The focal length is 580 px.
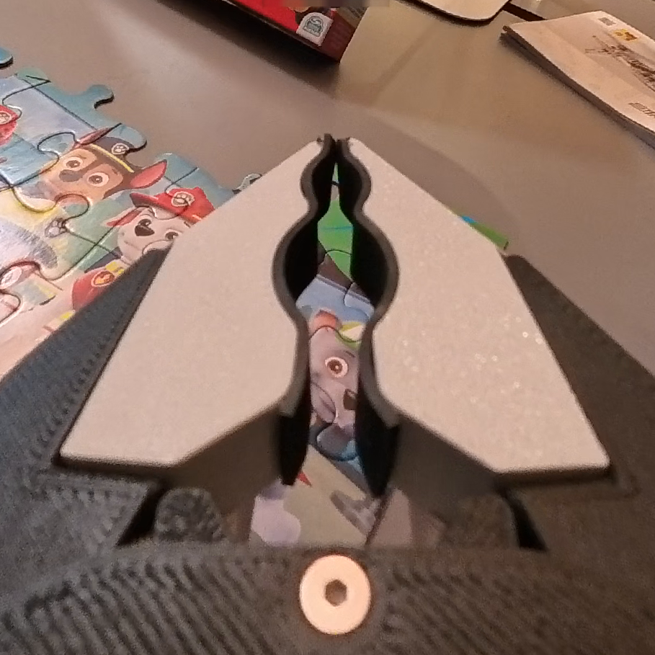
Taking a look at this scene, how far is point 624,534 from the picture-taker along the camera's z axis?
6.4cm

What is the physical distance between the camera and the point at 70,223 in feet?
0.713

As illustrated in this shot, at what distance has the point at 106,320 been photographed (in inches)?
3.32

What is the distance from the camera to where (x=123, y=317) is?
0.085 metres

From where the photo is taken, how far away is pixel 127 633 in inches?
2.16

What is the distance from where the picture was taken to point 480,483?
0.229 feet

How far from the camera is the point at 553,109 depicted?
0.338 m
